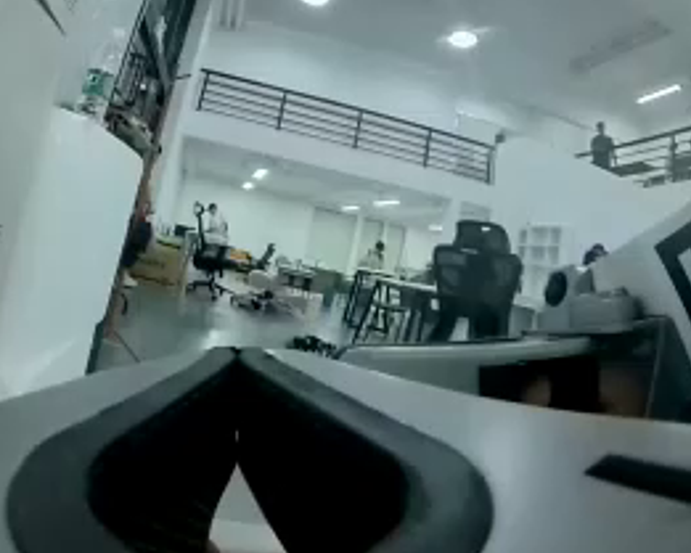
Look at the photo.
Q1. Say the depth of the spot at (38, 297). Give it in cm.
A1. about 59.3 cm

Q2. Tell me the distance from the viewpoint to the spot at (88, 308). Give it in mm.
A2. about 906 mm

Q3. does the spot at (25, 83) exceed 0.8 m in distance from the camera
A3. nope

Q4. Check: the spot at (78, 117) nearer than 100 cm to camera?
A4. yep

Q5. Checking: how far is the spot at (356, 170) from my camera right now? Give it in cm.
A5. about 581.0 cm

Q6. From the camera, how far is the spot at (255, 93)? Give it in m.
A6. about 5.333 m

